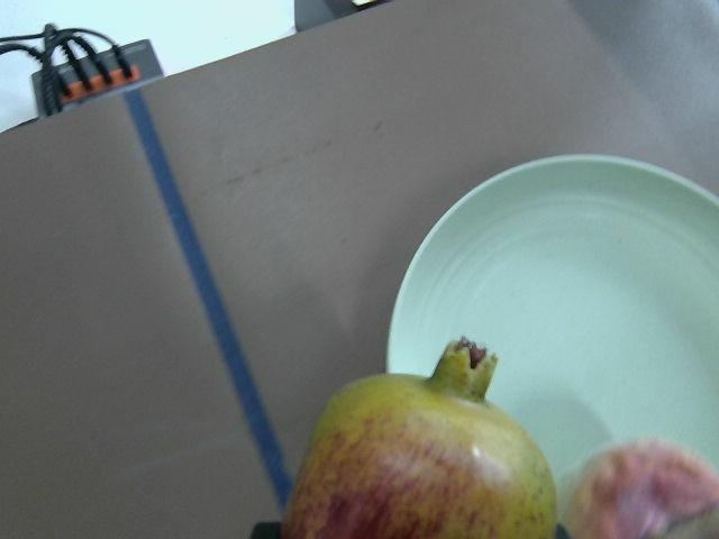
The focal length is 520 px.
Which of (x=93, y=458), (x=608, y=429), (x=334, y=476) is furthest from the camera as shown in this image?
(x=608, y=429)

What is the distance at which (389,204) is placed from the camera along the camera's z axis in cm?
29.8

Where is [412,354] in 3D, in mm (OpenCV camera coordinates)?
(25, 42, 252)

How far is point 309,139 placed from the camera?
306mm

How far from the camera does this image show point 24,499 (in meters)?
0.236

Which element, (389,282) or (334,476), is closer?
(334,476)

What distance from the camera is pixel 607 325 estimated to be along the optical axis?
282mm

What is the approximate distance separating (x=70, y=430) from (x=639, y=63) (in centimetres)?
40.3

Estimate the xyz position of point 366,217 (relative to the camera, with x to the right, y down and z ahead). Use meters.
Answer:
(0.003, -0.029, 0.294)

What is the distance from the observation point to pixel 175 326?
266mm

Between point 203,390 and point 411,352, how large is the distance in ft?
0.344

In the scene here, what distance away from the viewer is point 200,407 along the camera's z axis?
0.255 meters

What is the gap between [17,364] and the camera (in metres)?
0.254

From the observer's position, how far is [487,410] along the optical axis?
0.114m

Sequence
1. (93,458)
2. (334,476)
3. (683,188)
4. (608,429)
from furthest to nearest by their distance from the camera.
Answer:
1. (683,188)
2. (608,429)
3. (93,458)
4. (334,476)

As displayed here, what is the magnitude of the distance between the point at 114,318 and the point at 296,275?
9.5 centimetres

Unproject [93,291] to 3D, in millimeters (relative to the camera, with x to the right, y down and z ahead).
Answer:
(-138, 12, 268)

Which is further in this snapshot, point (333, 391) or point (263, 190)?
point (263, 190)

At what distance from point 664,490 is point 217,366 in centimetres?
20.2

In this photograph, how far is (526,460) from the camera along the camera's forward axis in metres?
0.106

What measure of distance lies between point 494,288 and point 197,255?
16.1 centimetres

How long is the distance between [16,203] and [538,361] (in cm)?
29.0

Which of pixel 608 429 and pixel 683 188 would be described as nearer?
pixel 608 429
